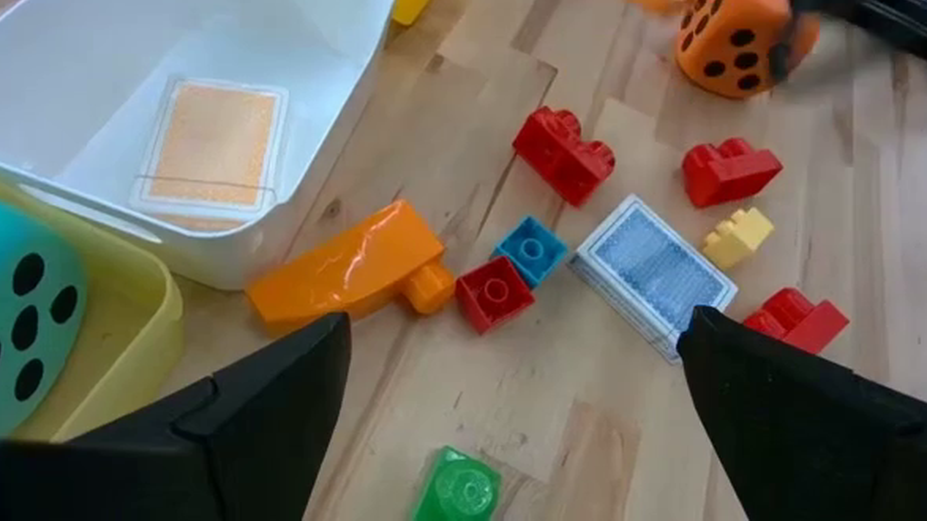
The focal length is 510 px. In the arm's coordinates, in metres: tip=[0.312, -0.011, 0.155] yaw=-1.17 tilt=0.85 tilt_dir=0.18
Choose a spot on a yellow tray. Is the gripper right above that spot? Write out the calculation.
Yellow tray: pixel (119, 332)
Where the gripper would land: (409, 430)
Gap right in the picture ≈ -0.143 m
Gap up in the picture ≈ 0.040 m
Picture right, in the arm's axes = (cos(yaw), sin(yaw)) = (cos(-1.17), sin(-1.17)) = (0.390, -0.921)
Picture up, in the arm's axes = (-sin(yaw), cos(yaw)) = (0.921, 0.390)
Move = gap right · picture right + gap up · picture up = -0.143 · (0.390, -0.921) + 0.040 · (0.921, 0.390) = (-0.019, 0.147) m
New position = tip + move = (0.312, -0.011) + (-0.019, 0.147) = (0.293, 0.136) m
Length of the move = √((-0.019)² + 0.147²) = 0.148 m
Lined up (within 0.02 m)? 0.148 ≥ 0.02, so no
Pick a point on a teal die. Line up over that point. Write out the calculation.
Teal die: pixel (18, 308)
Where the gripper would land: (409, 430)
Gap right in the picture ≈ -0.159 m
Gap up in the picture ≈ 0.033 m
Picture right, in the arm's axes = (cos(yaw), sin(yaw)) = (cos(-1.17), sin(-1.17)) = (0.390, -0.921)
Picture up, in the arm's axes = (-sin(yaw), cos(yaw)) = (0.921, 0.390)
Move = gap right · picture right + gap up · picture up = -0.159 · (0.390, -0.921) + 0.033 · (0.921, 0.390) = (-0.032, 0.159) m
New position = tip + move = (0.312, -0.011) + (-0.032, 0.159) = (0.280, 0.148) m
Length of the move = √((-0.032)² + 0.159²) = 0.162 m
Lined up to begin with (within 0.02 m)? 0.162 ≥ 0.02, so no
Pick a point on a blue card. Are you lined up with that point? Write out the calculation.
Blue card: pixel (653, 269)
Where the gripper would land: (409, 430)
Gap right in the picture ≈ 0.143 m
Gap up in the picture ≈ 0.096 m
Picture right, in the arm's axes = (cos(yaw), sin(yaw)) = (cos(-1.17), sin(-1.17)) = (0.390, -0.921)
Picture up, in the arm's axes = (-sin(yaw), cos(yaw)) = (0.921, 0.390)
Move = gap right · picture right + gap up · picture up = 0.143 · (0.390, -0.921) + 0.096 · (0.921, 0.390) = (0.144, -0.094) m
New position = tip + move = (0.312, -0.011) + (0.144, -0.094) = (0.456, -0.105) m
Length of the move = √(0.144² + (-0.094)²) = 0.172 m
Lined up (within 0.02 m)? 0.172 ≥ 0.02, so no
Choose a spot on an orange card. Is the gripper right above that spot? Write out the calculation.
Orange card: pixel (213, 146)
Where the gripper would land: (409, 430)
Gap right in the picture ≈ -0.117 m
Gap up in the picture ≈ 0.140 m
Picture right, in the arm's axes = (cos(yaw), sin(yaw)) = (cos(-1.17), sin(-1.17)) = (0.390, -0.921)
Picture up, in the arm's axes = (-sin(yaw), cos(yaw)) = (0.921, 0.390)
Move = gap right · picture right + gap up · picture up = -0.117 · (0.390, -0.921) + 0.140 · (0.921, 0.390) = (0.083, 0.162) m
New position = tip + move = (0.312, -0.011) + (0.083, 0.162) = (0.395, 0.151) m
Length of the move = √(0.083² + 0.162²) = 0.182 m
Lined up (within 0.02 m)? 0.182 ≥ 0.02, so no
